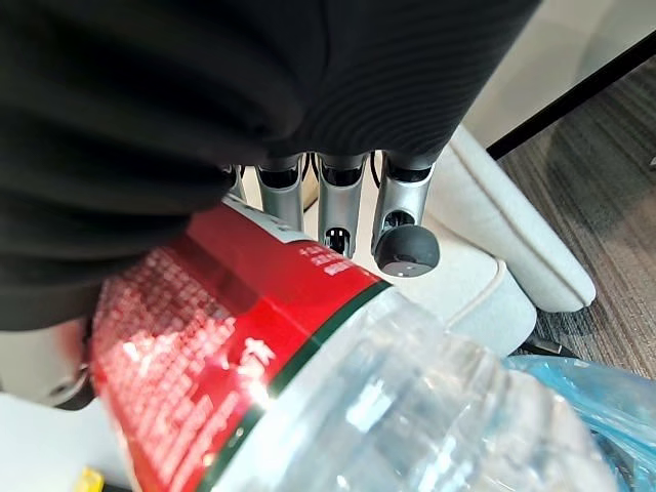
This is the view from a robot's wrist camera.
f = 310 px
<question>Out of pixel x=578, y=423 and pixel x=591, y=345, which is closer in? Format: JSON</question>
<answer>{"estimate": "pixel x=578, y=423"}</answer>
<question>What is the depth value of pixel x=179, y=210 in cm? Format: JSON</question>
<answer>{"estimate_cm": 6.0}</answer>
<question>For this photo, is pixel x=323, y=168 or pixel x=508, y=352 closer to the camera? Format: JSON</question>
<answer>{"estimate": "pixel x=323, y=168"}</answer>
<question>Checking: how far is pixel x=179, y=210 from pixel x=591, y=345 in cm? Format: JSON</question>
<answer>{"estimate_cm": 65.6}</answer>
<question>what is distance of pixel x=618, y=290 to the camera
[cm] Format: JSON</question>
<answer>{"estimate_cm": 50.2}</answer>
<question>At what distance from the camera does pixel x=634, y=360 appear in cm? Format: JSON</question>
<answer>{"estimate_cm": 44.2}</answer>
